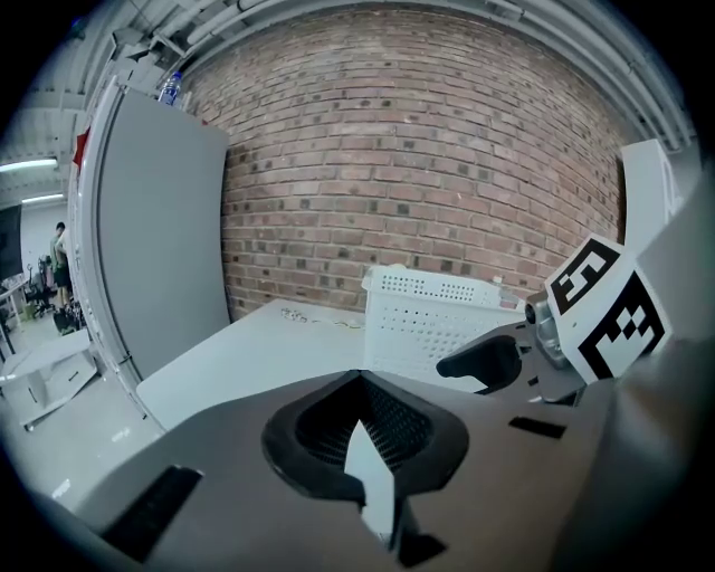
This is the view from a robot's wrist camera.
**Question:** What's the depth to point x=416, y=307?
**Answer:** approximately 24.4 centimetres

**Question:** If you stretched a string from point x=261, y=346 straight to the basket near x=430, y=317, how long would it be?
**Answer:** approximately 41.1 centimetres

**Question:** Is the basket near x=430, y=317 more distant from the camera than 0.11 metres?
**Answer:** yes

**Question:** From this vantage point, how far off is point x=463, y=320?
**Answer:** approximately 23.8 centimetres

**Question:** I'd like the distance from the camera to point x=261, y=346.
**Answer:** approximately 39.9 centimetres

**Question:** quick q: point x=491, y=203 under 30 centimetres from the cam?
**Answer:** no

